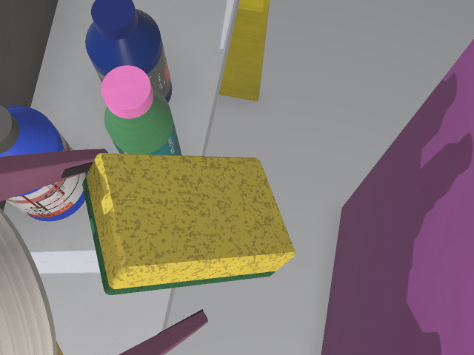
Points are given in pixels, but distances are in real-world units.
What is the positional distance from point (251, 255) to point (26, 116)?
0.647 ft

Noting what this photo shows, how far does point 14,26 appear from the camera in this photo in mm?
440

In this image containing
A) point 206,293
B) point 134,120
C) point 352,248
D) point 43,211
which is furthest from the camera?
point 206,293

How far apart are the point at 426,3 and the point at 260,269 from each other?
4.282ft

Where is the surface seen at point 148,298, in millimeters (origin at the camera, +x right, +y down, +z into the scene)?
(-71, 97, 442)

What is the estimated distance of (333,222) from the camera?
4.043ft

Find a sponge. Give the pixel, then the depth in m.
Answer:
(182, 221), 0.263 m

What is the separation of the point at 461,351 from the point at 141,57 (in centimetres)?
34.5

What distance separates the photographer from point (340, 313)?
1.020 metres

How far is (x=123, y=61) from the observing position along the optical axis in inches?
15.77

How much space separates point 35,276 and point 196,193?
0.344 ft

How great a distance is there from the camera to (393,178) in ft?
2.630

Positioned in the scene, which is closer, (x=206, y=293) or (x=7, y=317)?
(x=7, y=317)

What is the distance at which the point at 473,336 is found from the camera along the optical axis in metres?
0.435

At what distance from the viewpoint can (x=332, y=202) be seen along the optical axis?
1246 mm

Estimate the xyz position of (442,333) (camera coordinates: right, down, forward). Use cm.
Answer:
(18.6, 14.1, 50.2)

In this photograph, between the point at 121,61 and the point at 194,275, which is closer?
the point at 194,275

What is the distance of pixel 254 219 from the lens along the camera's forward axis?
0.286 meters
